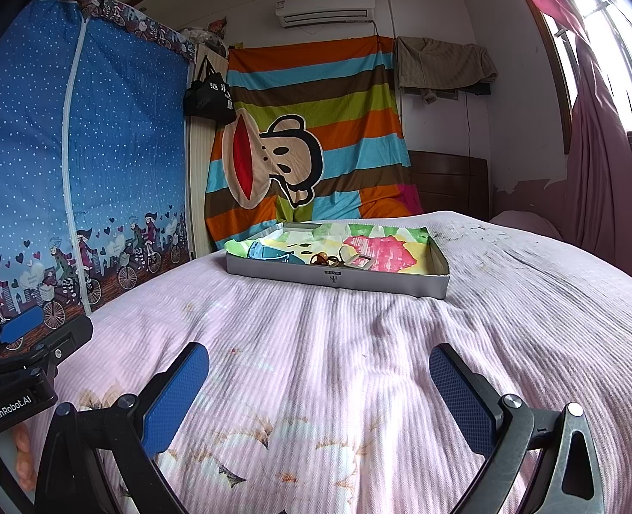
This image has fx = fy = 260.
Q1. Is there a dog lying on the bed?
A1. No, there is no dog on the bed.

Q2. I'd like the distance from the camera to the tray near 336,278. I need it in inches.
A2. 14.3 inches.

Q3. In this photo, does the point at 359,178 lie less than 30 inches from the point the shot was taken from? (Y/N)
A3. N.

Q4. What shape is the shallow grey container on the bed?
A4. Rectangular

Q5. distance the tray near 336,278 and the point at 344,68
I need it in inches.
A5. 73.4 inches.

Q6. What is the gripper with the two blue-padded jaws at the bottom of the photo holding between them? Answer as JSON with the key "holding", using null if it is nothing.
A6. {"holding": null}

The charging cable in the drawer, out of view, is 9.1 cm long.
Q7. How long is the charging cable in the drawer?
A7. 9.1 cm

